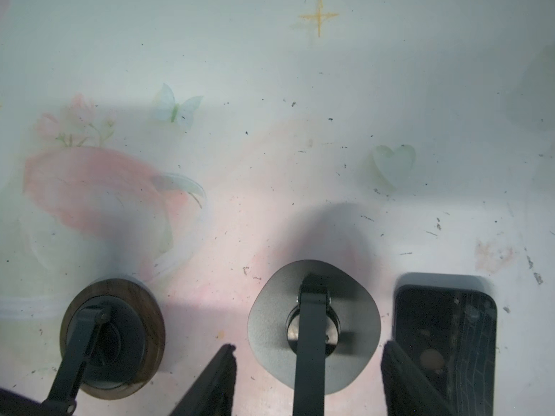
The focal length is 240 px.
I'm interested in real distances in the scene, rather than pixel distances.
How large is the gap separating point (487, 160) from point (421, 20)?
12.3cm

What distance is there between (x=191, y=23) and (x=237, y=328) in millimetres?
259

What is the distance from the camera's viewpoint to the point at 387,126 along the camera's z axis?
0.194 meters

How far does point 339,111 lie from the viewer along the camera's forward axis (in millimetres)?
203

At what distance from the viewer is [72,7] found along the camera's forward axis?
0.876 feet

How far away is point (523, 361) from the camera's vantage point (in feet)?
0.517

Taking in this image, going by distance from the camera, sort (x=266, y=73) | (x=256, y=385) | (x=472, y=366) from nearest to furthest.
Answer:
(x=472, y=366), (x=256, y=385), (x=266, y=73)

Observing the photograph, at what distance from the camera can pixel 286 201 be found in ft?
0.676

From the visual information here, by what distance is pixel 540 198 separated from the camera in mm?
165

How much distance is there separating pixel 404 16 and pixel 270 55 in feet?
0.386

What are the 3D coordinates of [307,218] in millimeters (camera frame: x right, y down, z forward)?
(26, 9, 201)

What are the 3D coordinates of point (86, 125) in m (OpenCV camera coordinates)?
(-0.176, -0.072, 0.252)

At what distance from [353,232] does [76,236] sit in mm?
251

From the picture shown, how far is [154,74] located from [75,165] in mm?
109

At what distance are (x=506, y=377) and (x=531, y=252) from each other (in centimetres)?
9.1

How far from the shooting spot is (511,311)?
162mm

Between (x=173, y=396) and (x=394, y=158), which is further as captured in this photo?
(x=173, y=396)

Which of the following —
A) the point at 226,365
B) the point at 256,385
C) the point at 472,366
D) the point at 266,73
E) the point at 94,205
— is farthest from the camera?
the point at 94,205

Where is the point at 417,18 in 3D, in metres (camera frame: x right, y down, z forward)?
(0.119, -0.150, 0.197)

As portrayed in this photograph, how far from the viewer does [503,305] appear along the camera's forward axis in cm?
16.4

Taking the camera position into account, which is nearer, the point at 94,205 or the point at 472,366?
the point at 472,366

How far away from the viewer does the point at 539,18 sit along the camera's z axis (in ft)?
0.579

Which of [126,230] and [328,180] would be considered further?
[126,230]
